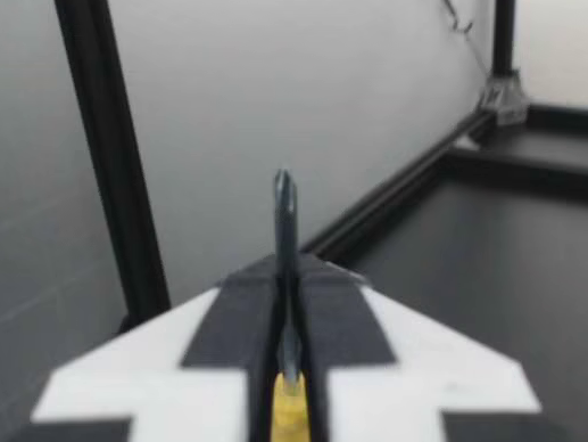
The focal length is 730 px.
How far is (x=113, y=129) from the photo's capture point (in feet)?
1.294

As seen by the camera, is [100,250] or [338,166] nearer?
[100,250]

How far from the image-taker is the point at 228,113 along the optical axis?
487 millimetres

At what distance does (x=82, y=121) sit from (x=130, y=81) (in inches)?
1.74

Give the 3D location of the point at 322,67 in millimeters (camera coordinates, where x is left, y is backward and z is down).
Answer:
(-22, -564, -118)

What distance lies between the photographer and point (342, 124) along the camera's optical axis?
607 mm

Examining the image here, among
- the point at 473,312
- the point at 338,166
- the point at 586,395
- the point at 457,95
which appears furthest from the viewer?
the point at 457,95

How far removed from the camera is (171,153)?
454 mm

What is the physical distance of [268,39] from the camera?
0.504 meters

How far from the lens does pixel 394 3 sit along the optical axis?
2.077 ft

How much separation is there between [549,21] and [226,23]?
53.2cm

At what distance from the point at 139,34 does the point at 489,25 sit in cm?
52.2

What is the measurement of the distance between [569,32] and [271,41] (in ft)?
1.639

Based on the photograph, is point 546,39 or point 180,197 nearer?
point 180,197

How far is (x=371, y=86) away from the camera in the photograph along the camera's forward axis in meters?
0.633

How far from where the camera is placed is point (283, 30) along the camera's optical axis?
51.4cm

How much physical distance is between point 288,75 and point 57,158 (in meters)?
0.196

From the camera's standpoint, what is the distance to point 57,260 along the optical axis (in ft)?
1.361

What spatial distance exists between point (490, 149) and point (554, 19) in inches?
7.98

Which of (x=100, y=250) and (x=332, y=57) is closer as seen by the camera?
(x=100, y=250)

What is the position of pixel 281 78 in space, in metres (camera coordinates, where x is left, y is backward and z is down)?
(0.009, -0.525, -0.103)

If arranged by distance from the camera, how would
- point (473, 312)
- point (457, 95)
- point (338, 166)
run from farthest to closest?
point (457, 95)
point (338, 166)
point (473, 312)

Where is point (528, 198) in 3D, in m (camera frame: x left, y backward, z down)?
(-0.214, -0.661, -0.020)
